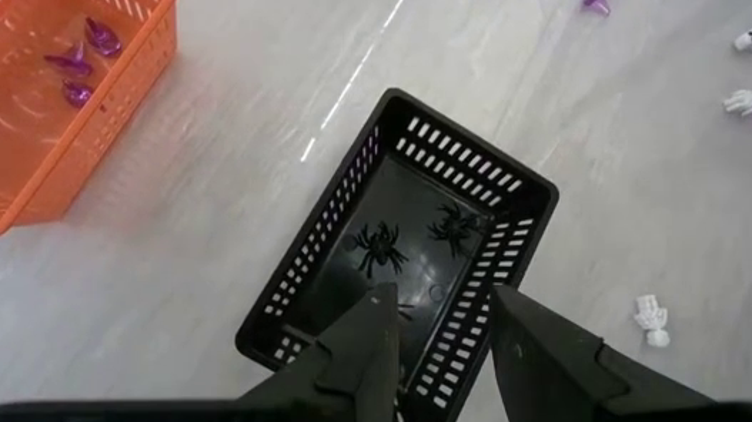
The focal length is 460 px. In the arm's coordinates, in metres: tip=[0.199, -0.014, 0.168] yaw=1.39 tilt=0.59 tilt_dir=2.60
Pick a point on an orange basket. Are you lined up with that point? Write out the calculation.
Orange basket: pixel (26, 143)
Going straight down, the gripper lands at: (355, 313)
Offset right in the image ~ -0.184 m
Offset up in the image ~ 0.093 m
Image right, in the arm's axes = (cos(yaw), sin(yaw)) = (cos(1.39), sin(1.39)) = (0.180, 0.984)
Image up, in the arm's axes = (-sin(yaw), cos(yaw)) = (-0.984, 0.180)
Move = offset right * image right + offset up * image up = -0.184 * (0.180, 0.984) + 0.093 * (-0.984, 0.180) = (-0.125, -0.164) m
Goal = tip + move = (0.199, -0.014) + (-0.125, -0.164) = (0.074, -0.178) m
Distance to move = sqrt((-0.125)**2 + (-0.164)**2) = 0.206 m
Lined up (within 0.02 m)? 0.206 >= 0.02, so no
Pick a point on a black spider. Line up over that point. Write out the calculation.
Black spider: pixel (378, 243)
Going straight down, the gripper lands at: (355, 313)
Offset right in the image ~ 0.014 m
Offset up in the image ~ 0.042 m
Image right, in the arm's axes = (cos(yaw), sin(yaw)) = (cos(1.39), sin(1.39)) = (0.180, 0.984)
Image up, in the arm's axes = (-sin(yaw), cos(yaw)) = (-0.984, 0.180)
Move = offset right * image right + offset up * image up = 0.014 * (0.180, 0.984) + 0.042 * (-0.984, 0.180) = (-0.039, 0.021) m
Goal = tip + move = (0.199, -0.014) + (-0.039, 0.021) = (0.160, 0.007) m
Distance to move = sqrt((-0.039)**2 + 0.021**2) = 0.044 m
Lined up to begin with (within 0.02 m)? 0.044 >= 0.02, so no
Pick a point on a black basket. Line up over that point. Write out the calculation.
Black basket: pixel (425, 186)
Going straight down, the gripper lands at: (355, 313)
Offset right in the image ~ 0.043 m
Offset up in the image ~ 0.080 m
Image right, in the arm's axes = (cos(yaw), sin(yaw)) = (cos(1.39), sin(1.39)) = (0.180, 0.984)
Image up, in the arm's axes = (-sin(yaw), cos(yaw)) = (-0.984, 0.180)
Move = offset right * image right + offset up * image up = 0.043 * (0.180, 0.984) + 0.080 * (-0.984, 0.180) = (-0.071, 0.057) m
Goal = tip + move = (0.199, -0.014) + (-0.071, 0.057) = (0.128, 0.043) m
Distance to move = sqrt((-0.071)**2 + 0.057**2) = 0.091 m
Lined up to begin with (within 0.02 m)? 0.091 >= 0.02, so no
